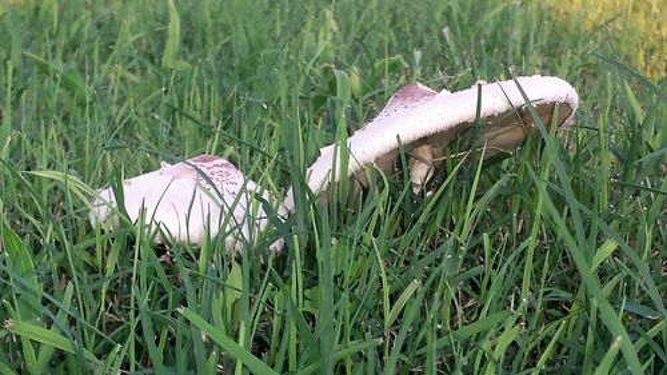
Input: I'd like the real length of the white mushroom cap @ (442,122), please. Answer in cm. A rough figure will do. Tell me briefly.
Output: 18 centimetres, roughly.
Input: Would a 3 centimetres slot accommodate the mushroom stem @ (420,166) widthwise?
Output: Yes.
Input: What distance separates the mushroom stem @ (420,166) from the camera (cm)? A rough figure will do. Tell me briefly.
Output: Somewhere near 97 centimetres.
